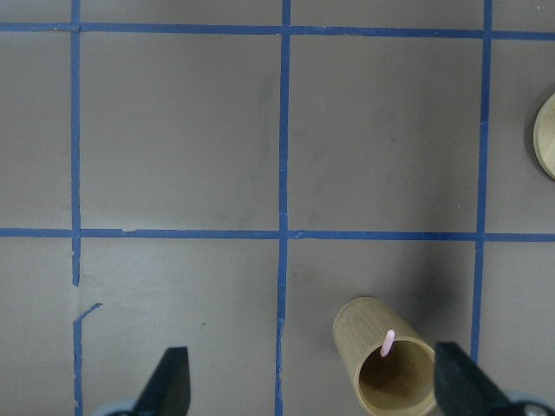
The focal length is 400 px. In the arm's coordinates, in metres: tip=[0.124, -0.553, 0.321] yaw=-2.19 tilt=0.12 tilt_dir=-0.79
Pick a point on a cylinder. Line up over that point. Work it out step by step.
Cylinder: at (394, 383)
Where the gripper would land: (285, 257)
Error right in the picture ≈ 0.111 m
Error up in the picture ≈ -0.131 m
Picture right, in the arm's axes = (cos(yaw), sin(yaw)) = (cos(-2.19), sin(-2.19)) = (-0.580, -0.814)
Picture up, in the arm's axes = (-sin(yaw), cos(yaw)) = (0.814, -0.580)
Move = error right · picture right + error up · picture up = 0.111 · (-0.580, -0.814) + (-0.131) · (0.814, -0.580) = (-0.171, -0.014) m
New position = tip + move = (0.124, -0.553) + (-0.171, -0.014) = (-0.047, -0.567) m
Length of the move = √((-0.171)² + (-0.014)²) = 0.172 m
Lined up to begin with (within 0.02 m)? 0.172 ≥ 0.02, so no
